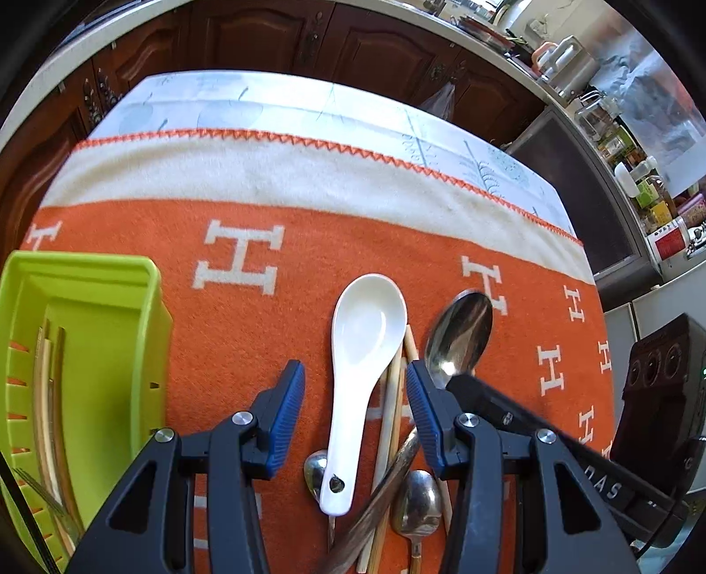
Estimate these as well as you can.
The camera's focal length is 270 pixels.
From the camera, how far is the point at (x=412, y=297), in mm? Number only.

166

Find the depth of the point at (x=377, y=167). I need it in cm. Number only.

19.8

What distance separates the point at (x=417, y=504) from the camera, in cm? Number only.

11.5

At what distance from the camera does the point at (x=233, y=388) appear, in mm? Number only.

118

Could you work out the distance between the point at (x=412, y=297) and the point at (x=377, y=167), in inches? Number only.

4.3

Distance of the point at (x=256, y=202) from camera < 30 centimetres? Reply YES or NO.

YES

